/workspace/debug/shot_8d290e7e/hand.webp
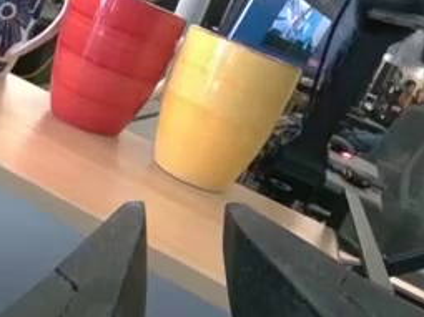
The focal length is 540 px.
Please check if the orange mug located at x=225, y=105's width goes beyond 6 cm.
yes

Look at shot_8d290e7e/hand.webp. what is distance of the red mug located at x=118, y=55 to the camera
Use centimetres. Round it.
approx. 39 cm

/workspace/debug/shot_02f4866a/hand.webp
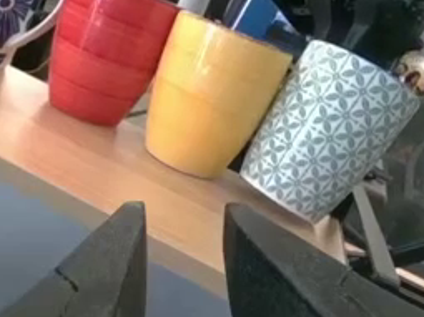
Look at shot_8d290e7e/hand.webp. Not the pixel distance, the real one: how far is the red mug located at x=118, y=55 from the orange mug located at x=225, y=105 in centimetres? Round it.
approx. 9 cm

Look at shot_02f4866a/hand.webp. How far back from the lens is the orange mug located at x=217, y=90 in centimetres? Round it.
approx. 35 cm

